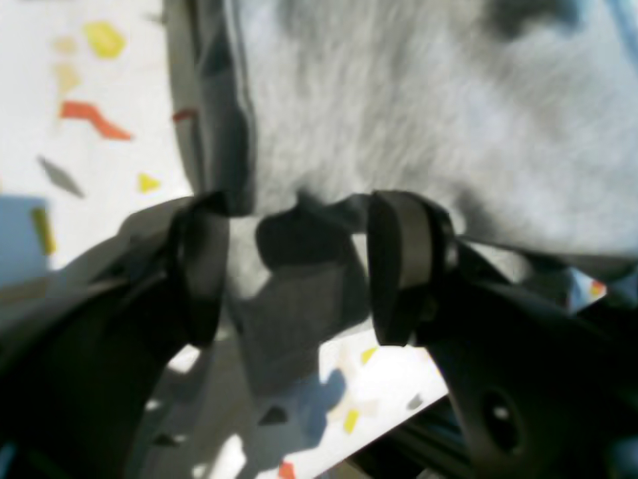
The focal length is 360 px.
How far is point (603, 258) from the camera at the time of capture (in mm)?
200

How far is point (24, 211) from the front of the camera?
0.095 metres

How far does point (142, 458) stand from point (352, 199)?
106 mm

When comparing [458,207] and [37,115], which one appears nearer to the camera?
[37,115]

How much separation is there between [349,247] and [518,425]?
0.084 m

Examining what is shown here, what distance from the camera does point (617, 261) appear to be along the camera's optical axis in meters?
0.202

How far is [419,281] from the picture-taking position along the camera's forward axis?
82 millimetres

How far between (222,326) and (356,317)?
0.163 ft

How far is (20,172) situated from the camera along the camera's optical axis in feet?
0.313

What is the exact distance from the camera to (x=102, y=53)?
11.0 cm

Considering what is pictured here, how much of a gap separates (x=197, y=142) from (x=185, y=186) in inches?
0.63

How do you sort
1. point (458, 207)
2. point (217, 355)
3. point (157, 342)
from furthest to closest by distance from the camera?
1. point (458, 207)
2. point (217, 355)
3. point (157, 342)

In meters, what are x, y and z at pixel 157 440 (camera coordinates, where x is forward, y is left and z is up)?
(0.100, 0.046, -0.057)

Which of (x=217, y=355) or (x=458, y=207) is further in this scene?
(x=458, y=207)

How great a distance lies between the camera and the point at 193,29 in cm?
12.4

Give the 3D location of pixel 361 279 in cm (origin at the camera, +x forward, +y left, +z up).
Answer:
(13.8, -1.6, -1.5)

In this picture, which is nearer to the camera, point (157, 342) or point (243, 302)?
point (157, 342)

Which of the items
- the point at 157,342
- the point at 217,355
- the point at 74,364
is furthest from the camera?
the point at 217,355

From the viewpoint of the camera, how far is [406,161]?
15.7cm

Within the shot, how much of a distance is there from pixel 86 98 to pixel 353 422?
0.137 metres

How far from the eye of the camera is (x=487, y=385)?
72 millimetres

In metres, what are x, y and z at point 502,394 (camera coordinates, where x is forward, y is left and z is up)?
(0.068, -0.034, -0.029)

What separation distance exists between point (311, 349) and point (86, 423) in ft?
0.246
